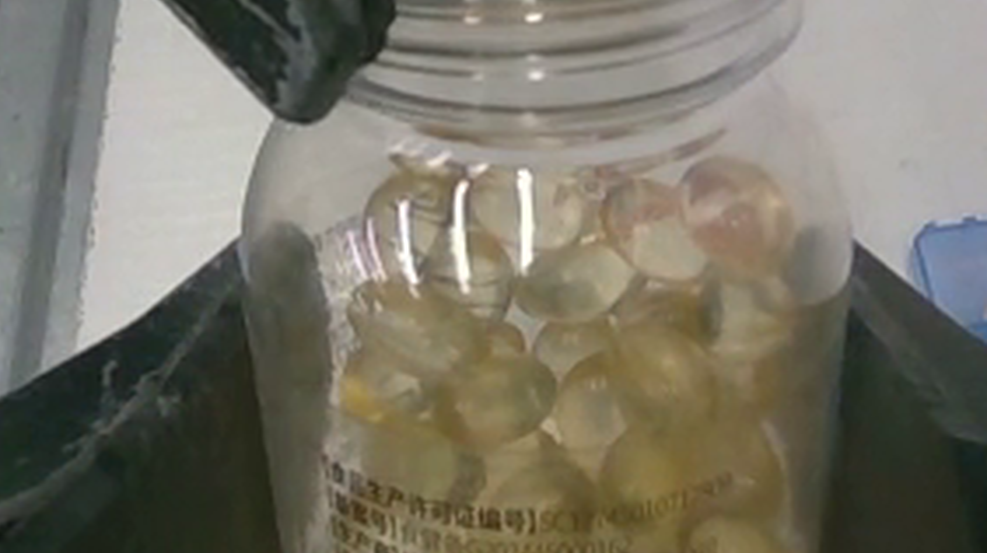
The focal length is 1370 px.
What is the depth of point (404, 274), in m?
0.10
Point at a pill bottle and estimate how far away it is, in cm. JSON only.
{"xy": [551, 264], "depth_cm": 9.4}
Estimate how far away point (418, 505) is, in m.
0.10
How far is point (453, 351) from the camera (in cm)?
9.6
